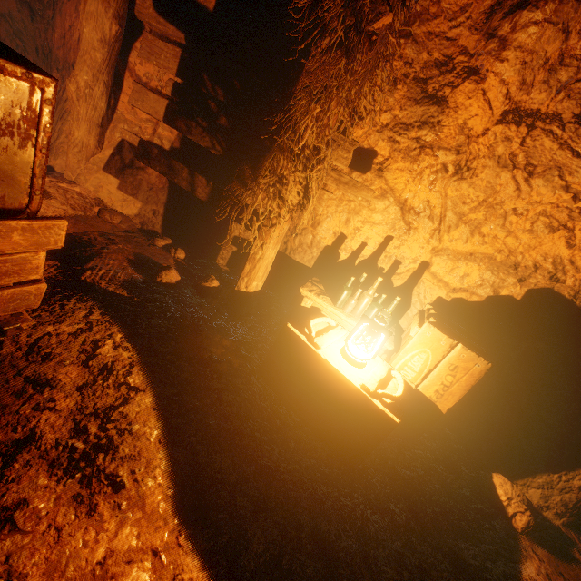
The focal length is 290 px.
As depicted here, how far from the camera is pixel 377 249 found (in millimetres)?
3312

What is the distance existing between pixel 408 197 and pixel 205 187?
219cm

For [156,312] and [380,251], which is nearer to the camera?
[156,312]

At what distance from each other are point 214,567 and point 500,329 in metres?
3.11

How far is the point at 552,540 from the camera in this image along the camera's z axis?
8.02ft

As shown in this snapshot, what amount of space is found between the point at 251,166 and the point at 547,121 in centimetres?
245

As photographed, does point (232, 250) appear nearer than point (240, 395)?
No

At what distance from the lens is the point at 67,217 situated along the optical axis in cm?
312

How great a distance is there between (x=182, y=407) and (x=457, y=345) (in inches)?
85.0

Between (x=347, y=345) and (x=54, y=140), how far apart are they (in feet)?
15.2

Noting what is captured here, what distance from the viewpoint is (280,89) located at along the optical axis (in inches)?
109

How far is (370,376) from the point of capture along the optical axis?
2236 millimetres

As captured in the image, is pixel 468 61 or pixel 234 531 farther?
pixel 468 61

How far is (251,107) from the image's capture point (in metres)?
2.92

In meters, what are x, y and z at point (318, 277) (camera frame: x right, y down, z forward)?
(0.32, -0.15, 3.41)

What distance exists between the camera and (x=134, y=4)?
120 inches

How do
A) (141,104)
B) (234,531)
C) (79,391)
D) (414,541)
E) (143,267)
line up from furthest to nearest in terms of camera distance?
1. (141,104)
2. (143,267)
3. (414,541)
4. (79,391)
5. (234,531)

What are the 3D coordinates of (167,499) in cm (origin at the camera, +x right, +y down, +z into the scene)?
(-66, 112, 156)

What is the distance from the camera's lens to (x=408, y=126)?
8.72 ft

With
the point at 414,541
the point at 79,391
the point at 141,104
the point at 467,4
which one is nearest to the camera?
the point at 79,391

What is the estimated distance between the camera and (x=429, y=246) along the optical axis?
3096mm

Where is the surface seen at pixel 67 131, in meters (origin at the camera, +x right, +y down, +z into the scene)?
(-2.90, -2.07, 3.78)

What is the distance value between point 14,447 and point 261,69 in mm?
3343
